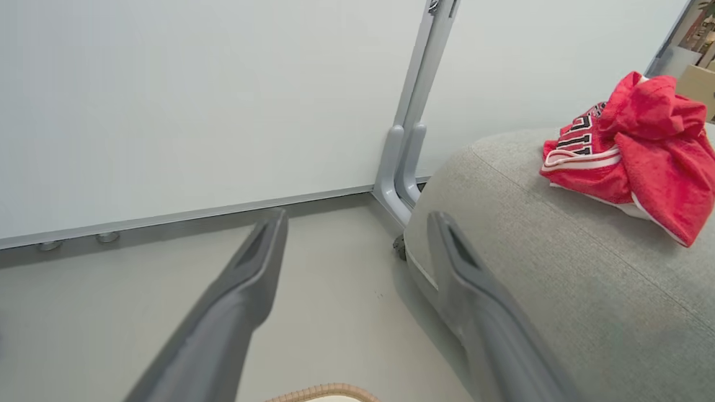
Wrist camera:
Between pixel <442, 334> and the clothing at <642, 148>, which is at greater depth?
Pixel <442, 334> is more distant.
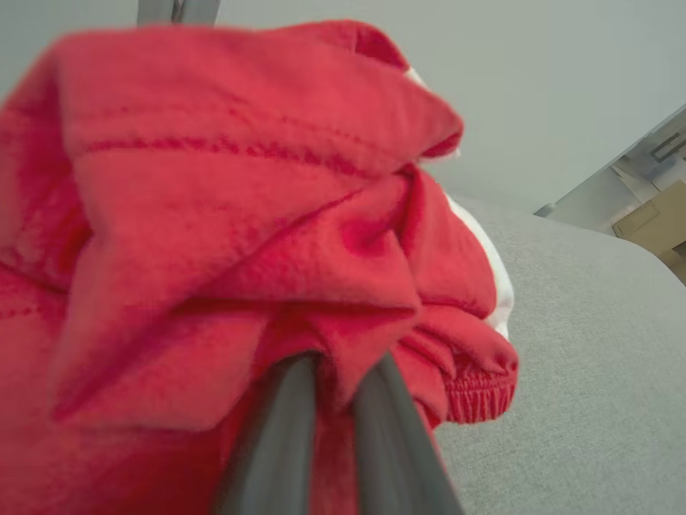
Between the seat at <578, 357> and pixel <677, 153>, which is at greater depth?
Pixel <677, 153> is more distant.
